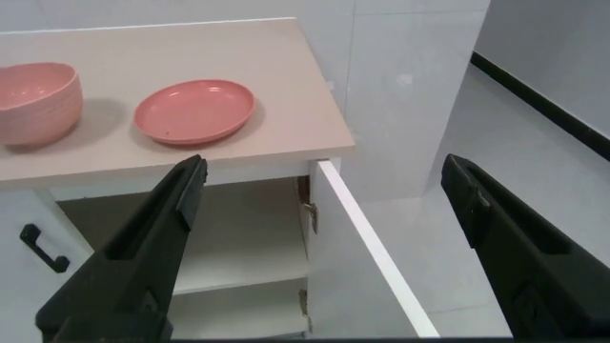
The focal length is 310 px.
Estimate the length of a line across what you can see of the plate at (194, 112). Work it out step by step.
True span ≈ 16.7 cm
Edges: (133, 120), (254, 105)
Span in the image = √((254 - 133)² + (120 - 105)²) = 122 px
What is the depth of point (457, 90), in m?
1.097
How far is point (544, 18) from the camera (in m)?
1.583
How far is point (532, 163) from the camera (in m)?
1.459
